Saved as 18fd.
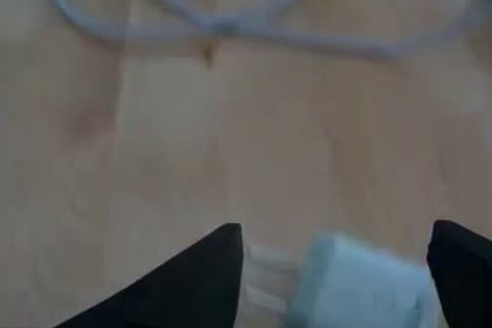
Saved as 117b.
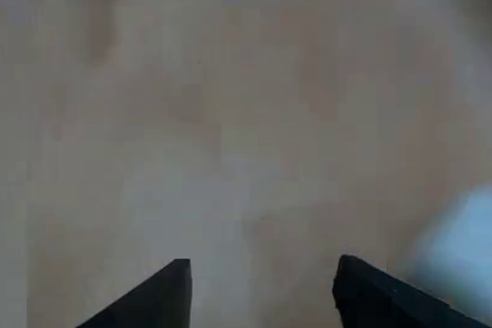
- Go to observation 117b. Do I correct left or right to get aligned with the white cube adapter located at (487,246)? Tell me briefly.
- Easy: right.
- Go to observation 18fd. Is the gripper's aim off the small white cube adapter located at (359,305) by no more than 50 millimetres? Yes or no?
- yes
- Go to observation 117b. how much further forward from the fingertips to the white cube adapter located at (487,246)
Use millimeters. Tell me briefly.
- Approx. 16 millimetres.
